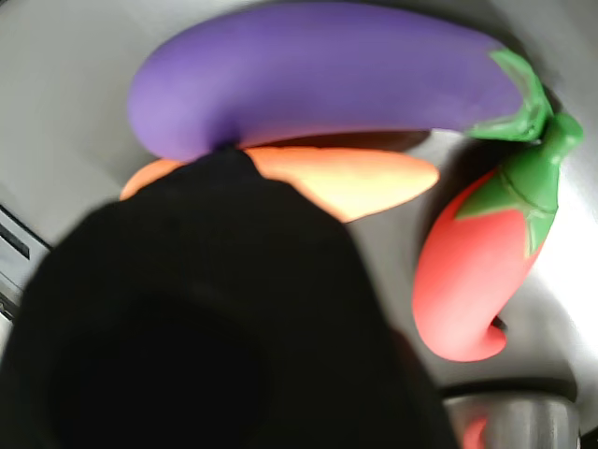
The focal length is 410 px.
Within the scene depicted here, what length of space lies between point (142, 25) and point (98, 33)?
0.85 inches

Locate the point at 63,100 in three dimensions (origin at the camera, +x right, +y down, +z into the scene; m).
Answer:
(-0.103, -0.058, 0.152)

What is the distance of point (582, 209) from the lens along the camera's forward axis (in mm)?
127

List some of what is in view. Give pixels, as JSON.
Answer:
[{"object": "chili pepper", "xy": [476, 271]}, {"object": "eggplant", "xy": [318, 76]}, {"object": "carrot", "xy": [355, 181]}]

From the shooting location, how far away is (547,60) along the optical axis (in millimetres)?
96

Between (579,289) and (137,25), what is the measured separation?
9.05 inches

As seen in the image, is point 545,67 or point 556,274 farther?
point 556,274

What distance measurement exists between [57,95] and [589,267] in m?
0.26

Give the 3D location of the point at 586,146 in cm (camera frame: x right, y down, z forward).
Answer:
(10.9, -3.0, 11.0)

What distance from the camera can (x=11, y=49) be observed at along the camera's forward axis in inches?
5.29

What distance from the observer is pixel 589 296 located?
156 millimetres

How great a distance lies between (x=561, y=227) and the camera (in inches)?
5.35

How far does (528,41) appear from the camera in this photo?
3.74 inches

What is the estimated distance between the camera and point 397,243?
0.16 m

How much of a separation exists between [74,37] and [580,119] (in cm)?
19.6

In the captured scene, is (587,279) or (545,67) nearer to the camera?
(545,67)

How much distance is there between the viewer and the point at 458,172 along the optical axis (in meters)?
0.13
